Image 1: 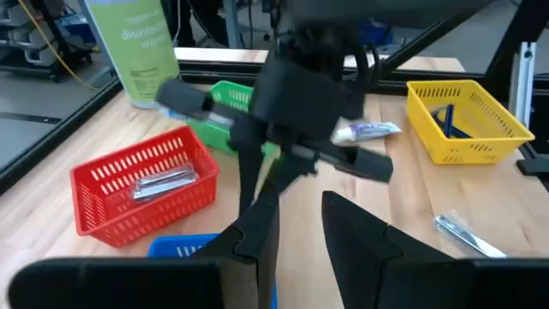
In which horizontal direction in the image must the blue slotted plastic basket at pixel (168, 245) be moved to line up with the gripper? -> Right
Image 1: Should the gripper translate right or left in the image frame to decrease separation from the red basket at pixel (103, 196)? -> Left
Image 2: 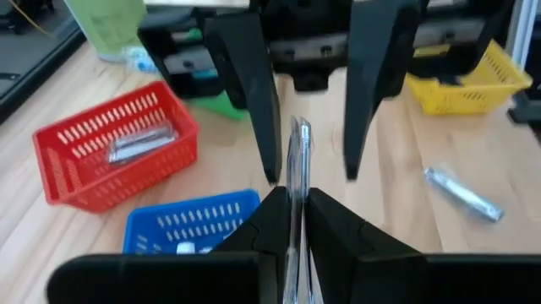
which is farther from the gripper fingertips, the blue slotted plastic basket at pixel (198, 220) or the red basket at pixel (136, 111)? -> The red basket
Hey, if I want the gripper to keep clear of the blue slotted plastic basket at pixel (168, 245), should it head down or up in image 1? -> Up
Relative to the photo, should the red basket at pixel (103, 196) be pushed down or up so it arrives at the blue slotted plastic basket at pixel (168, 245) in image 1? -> Down
